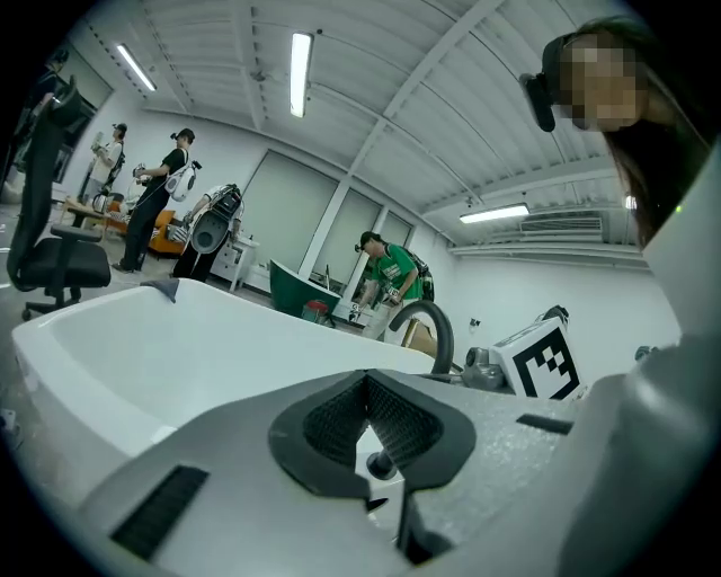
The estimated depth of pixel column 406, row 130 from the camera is 1.73 meters.
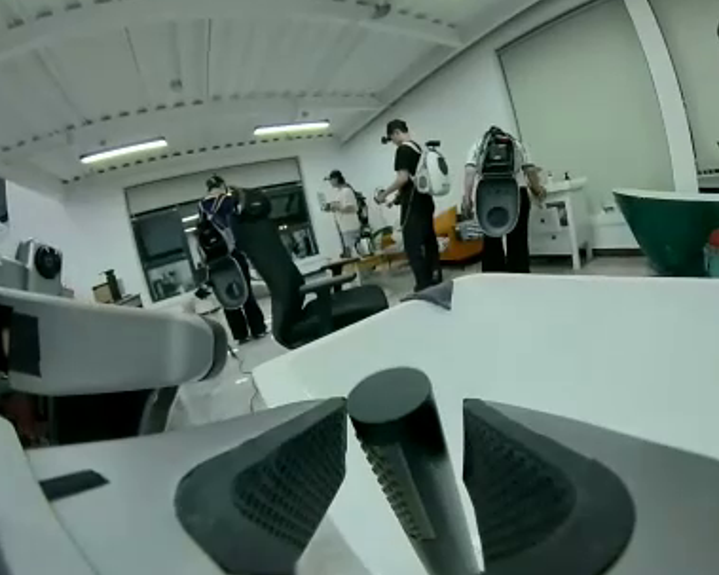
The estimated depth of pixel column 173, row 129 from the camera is 3.39 meters.
